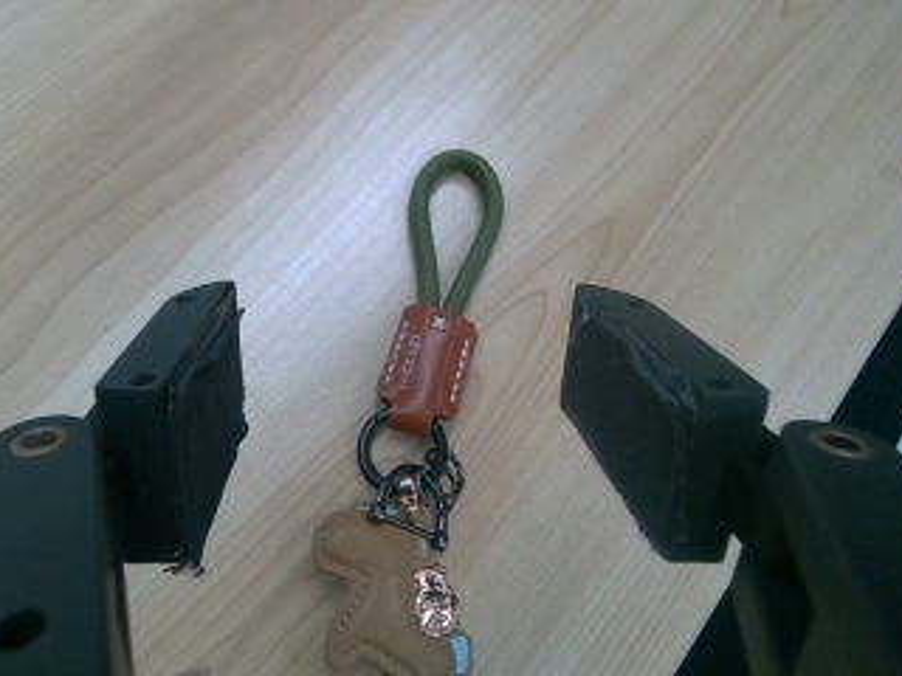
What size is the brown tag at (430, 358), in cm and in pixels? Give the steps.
True size ≈ 4.0 cm
Opposite edges: (406, 431), (446, 311)
Apparent size = √((446 - 406)² + (431 - 311)²) = 126 px
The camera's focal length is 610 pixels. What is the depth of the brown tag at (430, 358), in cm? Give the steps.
Depth = focal length × true size / apparent size = 610 × 4.0 / 126 = 19.4 cm
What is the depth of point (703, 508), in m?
0.080
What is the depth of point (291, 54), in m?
0.235
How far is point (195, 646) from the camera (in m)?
0.170
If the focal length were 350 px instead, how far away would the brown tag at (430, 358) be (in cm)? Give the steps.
Depth = focal length × true size / apparent size = 350 × 4.0 / 126 = 11.1 cm
